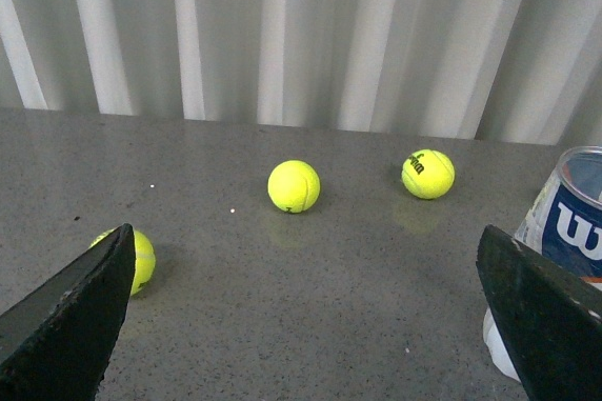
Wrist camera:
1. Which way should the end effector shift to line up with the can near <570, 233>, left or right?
Right, as far as I can tell.
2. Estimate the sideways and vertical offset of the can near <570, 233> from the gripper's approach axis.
Shift 0.203 metres right and 0.122 metres down.
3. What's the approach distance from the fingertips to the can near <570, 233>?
0.144 metres forward.
